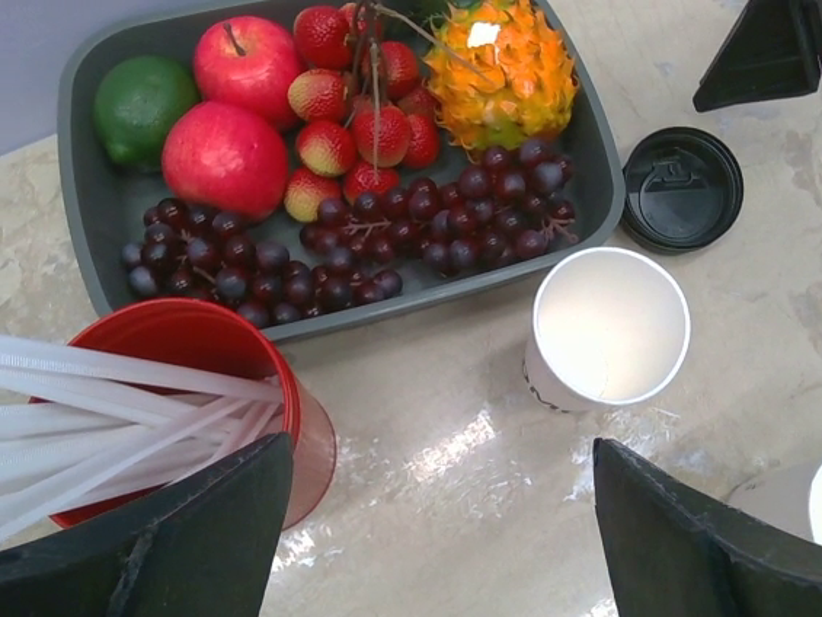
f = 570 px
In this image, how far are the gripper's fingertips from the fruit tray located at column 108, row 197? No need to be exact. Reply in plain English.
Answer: I estimate 0.36 metres.
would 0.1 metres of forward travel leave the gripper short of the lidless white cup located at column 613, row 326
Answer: Yes.
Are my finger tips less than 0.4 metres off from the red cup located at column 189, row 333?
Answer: Yes.
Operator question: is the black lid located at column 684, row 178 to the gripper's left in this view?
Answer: No.
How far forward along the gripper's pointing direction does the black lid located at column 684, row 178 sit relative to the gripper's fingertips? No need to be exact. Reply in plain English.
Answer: Roughly 0.31 metres ahead of the tips.
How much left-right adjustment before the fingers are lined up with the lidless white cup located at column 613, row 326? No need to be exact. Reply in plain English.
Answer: My estimate is 0.11 metres right.
